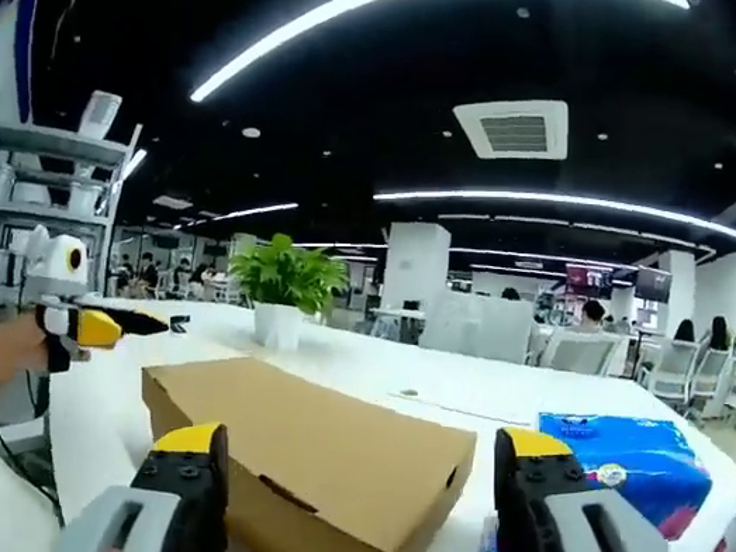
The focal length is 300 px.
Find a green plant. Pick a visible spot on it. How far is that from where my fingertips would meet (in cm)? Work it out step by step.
Where the fingertips would meet: pixel (376, 417), depth ≈ 12.8 cm
Green plant: pixel (279, 273), depth ≈ 80.7 cm
Ahead = object depth − fingertip depth = 80.7 − 12.8 = 67.9 cm
Right of the fingertips ≈ -21.2 cm
Down from the fingertips ≈ -11.9 cm
Straight-line distance = √(ahead² + right² + down²) = √(67.9² + (-21.2)² + (-11.9)²) = 72.1 cm
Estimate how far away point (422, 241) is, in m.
5.000
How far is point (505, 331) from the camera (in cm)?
107.0
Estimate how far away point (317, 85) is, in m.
2.124
